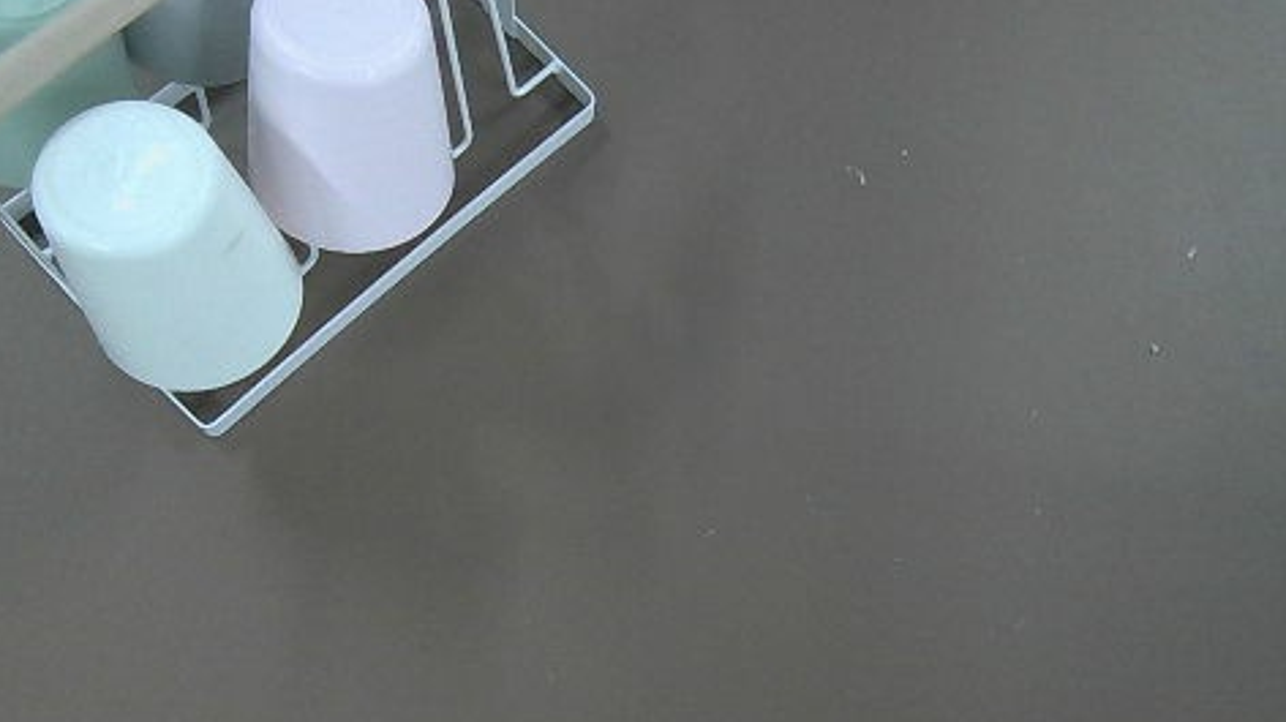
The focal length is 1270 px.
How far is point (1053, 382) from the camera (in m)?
0.589
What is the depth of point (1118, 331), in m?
0.599
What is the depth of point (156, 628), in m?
0.518
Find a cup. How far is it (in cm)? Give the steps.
Pixel: (181, 273)
Endpoints: (97, 110), (237, 377)
Size in the image = √((237 − 97)² + (377 − 110)²) = 301 px
True size ≈ 10.2 cm
Depth = focal length × true size ÷ size in the image = 1270 × 10.2 ÷ 301 = 43.0 cm
